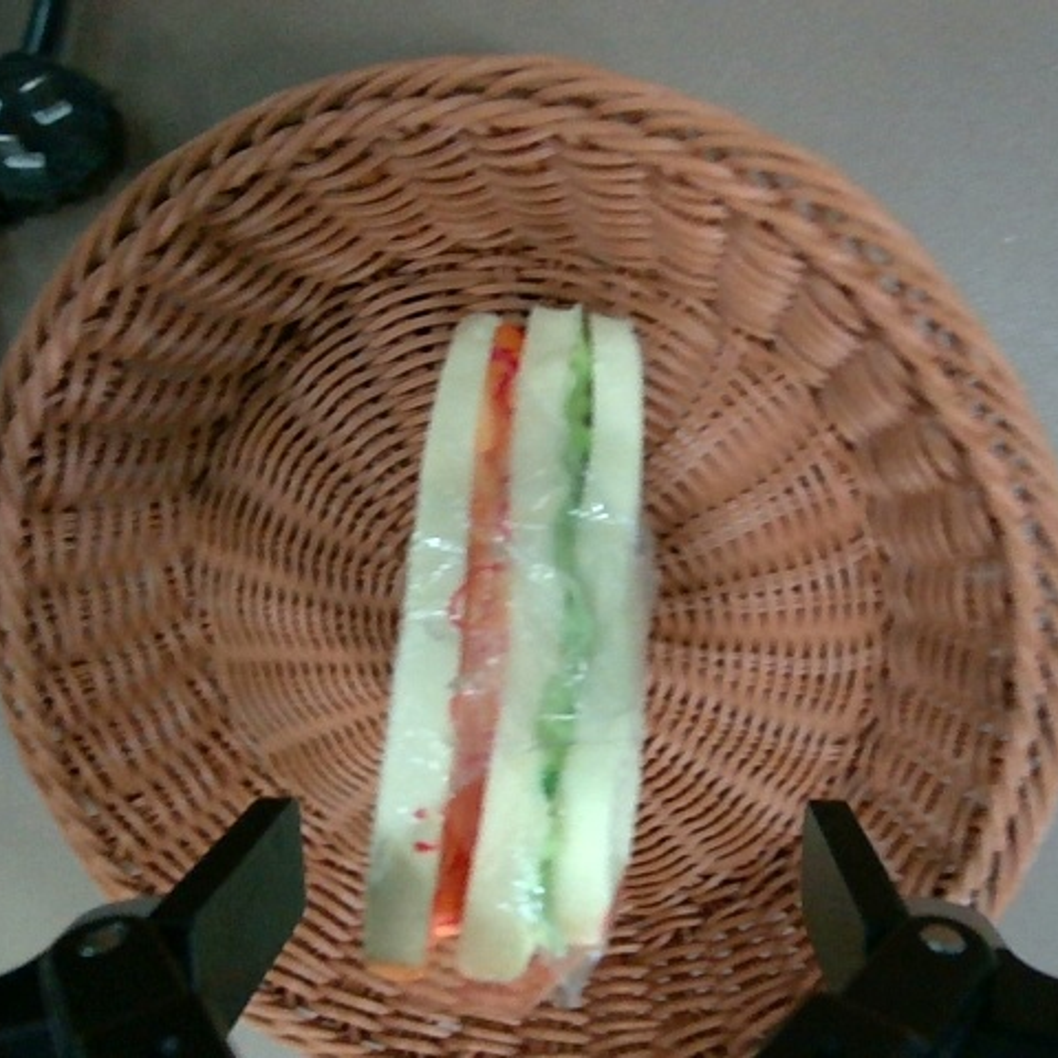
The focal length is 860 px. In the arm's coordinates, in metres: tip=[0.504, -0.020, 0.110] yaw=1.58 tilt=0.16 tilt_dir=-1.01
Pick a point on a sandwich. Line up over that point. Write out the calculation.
Sandwich: at (512, 664)
Where the gripper would land: (559, 814)
Gap right in the picture: about -0.011 m
Gap up in the picture: about 0.026 m
Picture right, in the arm's axes = (cos(yaw), sin(yaw)) = (cos(1.58), sin(1.58)) = (-0.009, 1.000)
Picture up, in the arm's axes = (-sin(yaw), cos(yaw)) = (-1.000, -0.009)
Move = gap right * picture right + gap up * picture up = -0.011 * (-0.009, 1.000) + 0.026 * (-1.000, -0.009) = (-0.026, -0.011) m
Target = tip + move = (0.504, -0.020) + (-0.026, -0.011) = (0.478, -0.031) m
Distance to move = sqrt((-0.026)^2 + (-0.011)^2) = 0.028 m
Lined up to begin with (within 0.02 m)? 0.028 >= 0.02, so no
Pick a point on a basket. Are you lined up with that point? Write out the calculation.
Basket: at (199, 441)
Where the gripper would land: (559, 814)
Gap right in the picture: about -0.128 m
Gap up in the picture: about 0.057 m
Picture right, in the arm's axes = (cos(yaw), sin(yaw)) = (cos(1.58), sin(1.58)) = (-0.009, 1.000)
Picture up, in the arm's axes = (-sin(yaw), cos(yaw)) = (-1.000, -0.009)
Move = gap right * picture right + gap up * picture up = -0.128 * (-0.009, 1.000) + 0.057 * (-1.000, -0.009) = (-0.056, -0.129) m
Target = tip + move = (0.504, -0.020) + (-0.056, -0.129) = (0.448, -0.149) m
Distance to move = sqrt((-0.056)^2 + (-0.129)^2) = 0.141 m
Lined up (within 0.02 m)? 0.141 >= 0.02, so no
